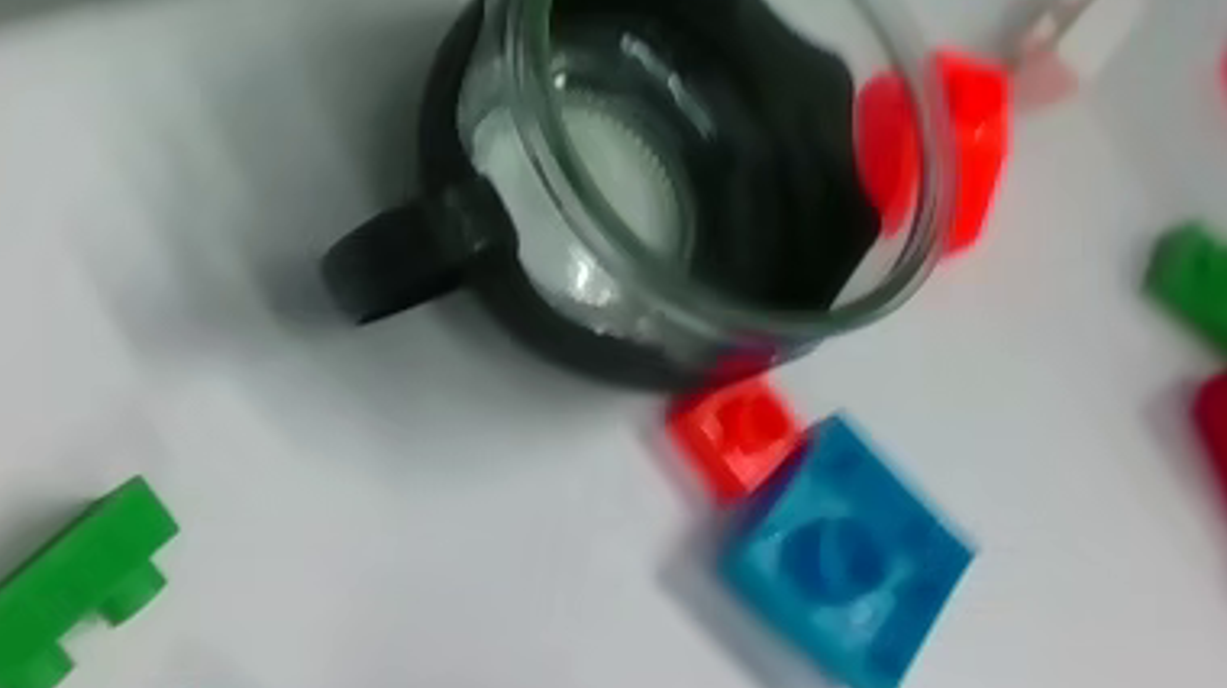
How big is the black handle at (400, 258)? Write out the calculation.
True span ~ 2.7 cm
Opposite edges: (331, 287), (504, 217)
Span in pixels = sqrt((504 - 331)**2 + (287 - 217)**2) = 187 px
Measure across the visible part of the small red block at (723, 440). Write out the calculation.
True span ~ 1.8 cm
Opposite edges: (691, 464), (780, 400)
Span in pixels = sqrt((780 - 691)**2 + (464 - 400)**2) = 110 px
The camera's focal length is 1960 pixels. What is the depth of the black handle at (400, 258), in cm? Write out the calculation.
Distance = focal length * true span / span in pixels = 1960 * 2.7 / 187 = 28.3 cm
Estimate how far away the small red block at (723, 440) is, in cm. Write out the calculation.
Distance = focal length * true span / span in pixels = 1960 * 1.8 / 110 = 32.1 cm
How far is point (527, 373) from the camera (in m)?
0.308
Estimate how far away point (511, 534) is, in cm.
29.5
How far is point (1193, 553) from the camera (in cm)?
35.6
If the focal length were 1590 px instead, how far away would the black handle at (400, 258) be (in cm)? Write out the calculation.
Distance = focal length * true span / span in pixels = 1590 * 2.7 / 187 = 23.0 cm
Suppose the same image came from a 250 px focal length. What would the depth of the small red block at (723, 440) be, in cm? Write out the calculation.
Distance = focal length * true span / span in pixels = 250 * 1.8 / 110 = 4.1 cm
